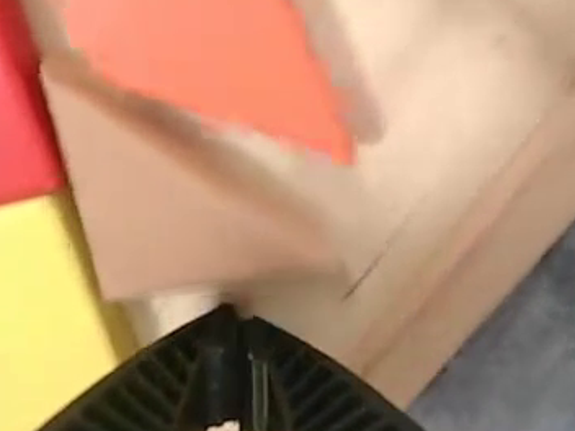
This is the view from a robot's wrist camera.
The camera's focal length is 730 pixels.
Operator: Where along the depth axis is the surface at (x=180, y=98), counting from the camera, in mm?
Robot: 98 mm
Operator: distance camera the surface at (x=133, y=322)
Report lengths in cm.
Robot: 12.3 cm
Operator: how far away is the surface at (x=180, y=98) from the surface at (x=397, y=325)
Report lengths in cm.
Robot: 5.1 cm
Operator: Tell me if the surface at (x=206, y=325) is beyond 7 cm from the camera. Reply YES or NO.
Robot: YES
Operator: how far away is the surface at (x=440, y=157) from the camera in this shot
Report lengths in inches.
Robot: 4.3 in
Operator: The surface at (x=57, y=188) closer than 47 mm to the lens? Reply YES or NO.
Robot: NO
